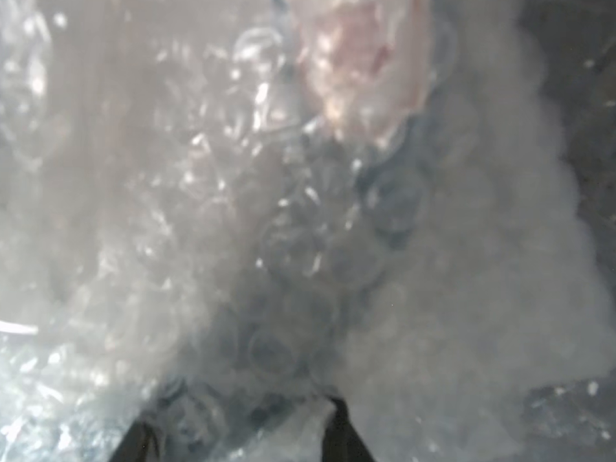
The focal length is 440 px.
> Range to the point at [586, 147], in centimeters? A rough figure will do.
I'd say 10 cm.
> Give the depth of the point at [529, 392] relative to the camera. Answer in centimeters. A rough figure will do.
Maybe 14 cm.
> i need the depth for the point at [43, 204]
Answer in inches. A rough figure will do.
About 3 in from the camera.
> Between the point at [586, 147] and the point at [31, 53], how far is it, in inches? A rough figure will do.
Looks like 4 in.
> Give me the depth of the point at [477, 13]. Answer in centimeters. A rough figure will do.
8 cm, roughly.
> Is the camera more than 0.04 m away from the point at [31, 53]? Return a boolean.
True
